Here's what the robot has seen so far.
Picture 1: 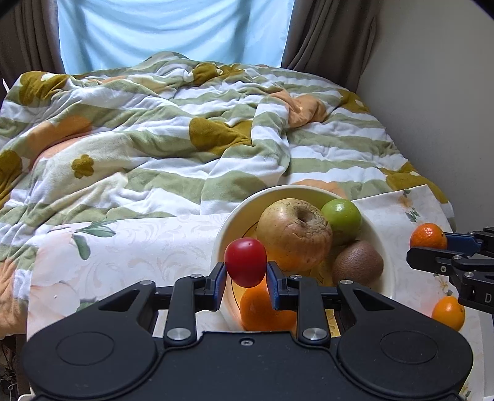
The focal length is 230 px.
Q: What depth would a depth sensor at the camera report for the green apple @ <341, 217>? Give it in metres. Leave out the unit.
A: 0.222
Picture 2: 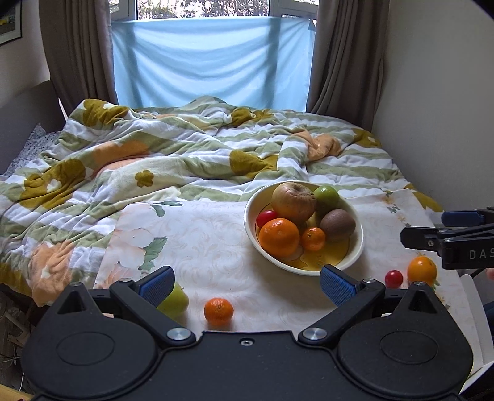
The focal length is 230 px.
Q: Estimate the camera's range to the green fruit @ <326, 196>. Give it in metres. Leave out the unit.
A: 0.366
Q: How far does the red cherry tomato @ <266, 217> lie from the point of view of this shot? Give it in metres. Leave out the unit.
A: 0.349
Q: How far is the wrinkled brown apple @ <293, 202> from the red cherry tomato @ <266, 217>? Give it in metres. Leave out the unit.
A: 0.048
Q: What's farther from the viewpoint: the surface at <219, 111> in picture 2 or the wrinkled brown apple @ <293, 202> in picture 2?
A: surface at <219, 111> in picture 2
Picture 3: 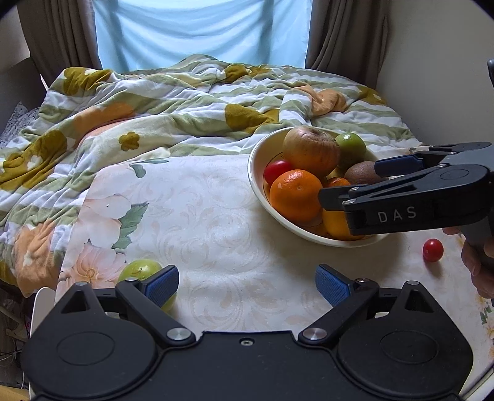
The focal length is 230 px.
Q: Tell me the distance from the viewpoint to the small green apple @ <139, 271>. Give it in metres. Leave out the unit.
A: 0.166
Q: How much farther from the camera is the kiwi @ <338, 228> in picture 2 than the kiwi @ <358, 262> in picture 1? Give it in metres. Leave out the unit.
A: 0.130
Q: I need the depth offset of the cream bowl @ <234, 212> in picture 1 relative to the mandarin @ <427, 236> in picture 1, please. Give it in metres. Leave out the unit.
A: 0.087
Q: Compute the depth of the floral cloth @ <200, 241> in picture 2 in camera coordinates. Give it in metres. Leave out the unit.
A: 0.353
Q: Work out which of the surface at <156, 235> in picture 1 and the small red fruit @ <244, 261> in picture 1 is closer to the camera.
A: small red fruit @ <244, 261> in picture 1
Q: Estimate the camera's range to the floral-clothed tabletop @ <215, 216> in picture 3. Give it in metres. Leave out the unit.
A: 0.256
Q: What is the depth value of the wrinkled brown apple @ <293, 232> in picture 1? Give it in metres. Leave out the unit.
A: 0.186
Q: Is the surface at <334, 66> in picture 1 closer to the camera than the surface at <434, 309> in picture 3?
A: nope
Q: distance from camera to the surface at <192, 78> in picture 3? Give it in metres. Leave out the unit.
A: 0.813
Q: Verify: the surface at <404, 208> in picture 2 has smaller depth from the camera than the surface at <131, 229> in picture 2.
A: nope
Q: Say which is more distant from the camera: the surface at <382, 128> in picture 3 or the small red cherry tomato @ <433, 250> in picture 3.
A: surface at <382, 128> in picture 3
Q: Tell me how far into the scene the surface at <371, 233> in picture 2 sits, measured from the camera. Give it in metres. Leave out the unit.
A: 0.378
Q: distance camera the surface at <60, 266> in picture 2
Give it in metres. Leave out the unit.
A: 0.484
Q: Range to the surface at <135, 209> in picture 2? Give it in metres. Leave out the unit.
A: 0.392
